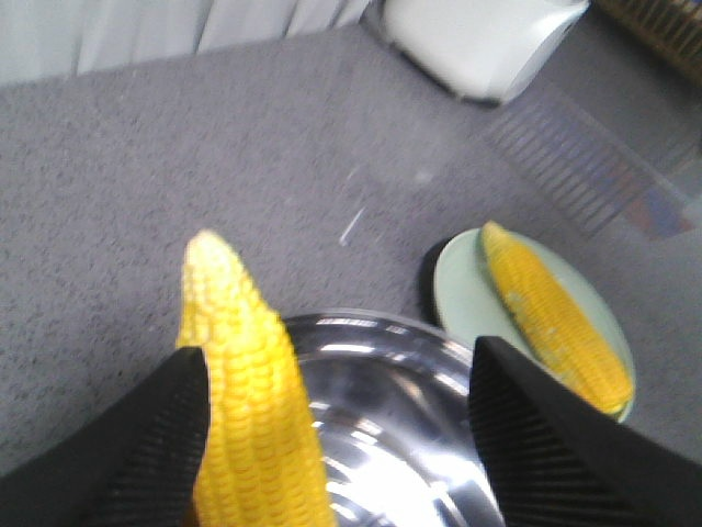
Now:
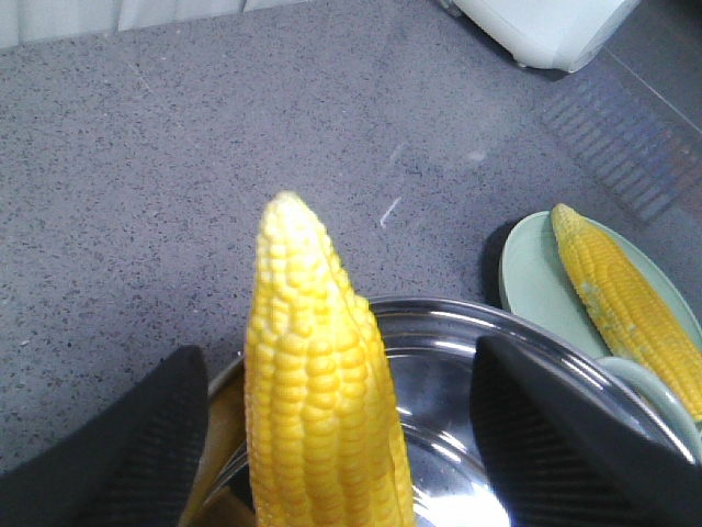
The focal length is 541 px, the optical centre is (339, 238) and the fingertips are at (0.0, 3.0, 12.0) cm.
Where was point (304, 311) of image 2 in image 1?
[219, 323]
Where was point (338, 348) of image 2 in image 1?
[248, 351]
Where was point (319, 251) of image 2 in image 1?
[232, 276]
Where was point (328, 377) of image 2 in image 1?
[241, 374]
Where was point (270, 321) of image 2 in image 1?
[194, 332]
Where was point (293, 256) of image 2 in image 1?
[210, 281]
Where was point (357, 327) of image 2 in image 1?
[265, 335]
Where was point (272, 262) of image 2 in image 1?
[194, 286]
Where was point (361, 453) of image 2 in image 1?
[271, 434]
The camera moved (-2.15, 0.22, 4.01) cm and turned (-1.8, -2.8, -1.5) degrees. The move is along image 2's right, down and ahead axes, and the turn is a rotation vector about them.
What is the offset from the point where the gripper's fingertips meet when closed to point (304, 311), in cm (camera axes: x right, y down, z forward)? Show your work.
In image 1: (219, 323)
Lens distortion: small
Corrected for the turn = (219, 323) rotated by (1.8, 2.8, 1.5) degrees = (245, 302)
Parallax in x = 245 - 304 = -59 px
Pixels from centre = 245 - 339 = -94 px
Depth = (focal length * move right - pixels from centre * move ahead) / parallax = (541 * (-2.15) - (-94) * 4.01) / (-59) = (-1163.15 - (-376.94)) / (-59) = -786.21 / (-59) = 13.3 cm
Right of the camera = (x - centre x) * depth / focal length = (304 - 339) * 13.3 / 541 = -0.9 cm
Down from the camera = (y - centre y) * depth / focal length = (311 - 238) * 13.3 / 541 = 1.8 cm
Offset = (right, down, depth) - fingertips = (-0.9, 1.8, 13.3) - (0.0, 3.0, 12.0) = (-0.9, -1.2, 1.3) cm
Between the fingers? no
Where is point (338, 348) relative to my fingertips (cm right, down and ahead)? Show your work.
In image 1: (248, 351)
Lens distortion: small
Corrected for the turn = (248, 351) rotated by (1.8, 2.8, 1.5) degrees = (273, 331)
Parallax in x = 273 - 338 = -65 px
Pixels from centre = 273 - 339 = -66 px
Depth = (focal length * move right - pixels from centre * move ahead) / parallax = (541 * (-2.15) - (-66) * 4.01) / (-65) = (-1163.15 - (-264.66)) / (-65) = -898.49 / (-65) = 13.8 cm
Right of the camera = (x - centre x) * depth / focal length = (338 - 339) * 13.8 / 541 = 0.0 cm
Down from the camera = (y - centre y) * depth / focal length = (348 - 238) * 13.8 / 541 = 2.8 cm
Offset = (right, down, depth) - fingertips = (0.0, 2.8, 13.8) - (0.0, 3.0, 12.0) = (0.0, -0.2, 1.8) cm
Between the fingers? no
